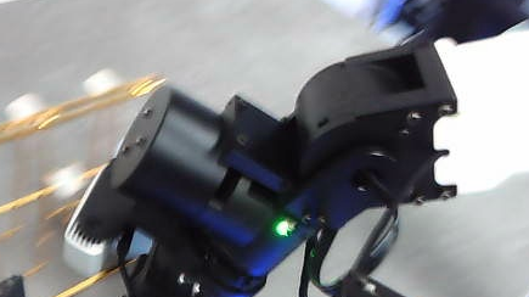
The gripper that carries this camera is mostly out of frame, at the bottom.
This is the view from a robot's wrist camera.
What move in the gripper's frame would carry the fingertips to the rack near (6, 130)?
14.2 cm left, 4.7 cm down, 31.4 cm forward

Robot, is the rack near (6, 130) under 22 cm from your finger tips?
Nope

